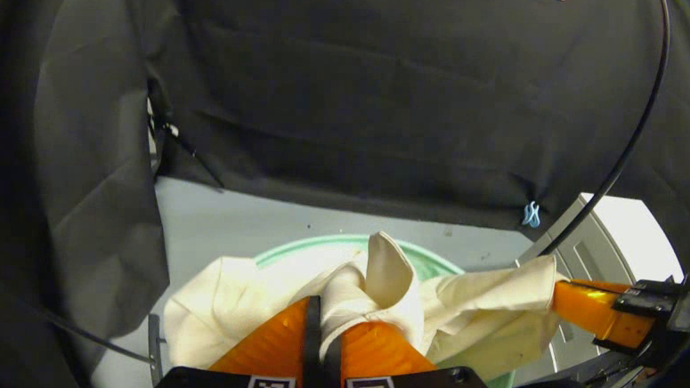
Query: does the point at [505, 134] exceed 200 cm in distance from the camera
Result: no
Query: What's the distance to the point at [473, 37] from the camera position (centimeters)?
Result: 59.2 cm from the camera.
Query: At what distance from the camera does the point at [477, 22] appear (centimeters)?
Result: It's 55.6 cm away.
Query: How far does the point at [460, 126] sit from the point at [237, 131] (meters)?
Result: About 0.684 m, straight-line.
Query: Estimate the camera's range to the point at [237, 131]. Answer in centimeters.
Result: About 79.9 cm.
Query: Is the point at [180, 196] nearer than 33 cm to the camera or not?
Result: no
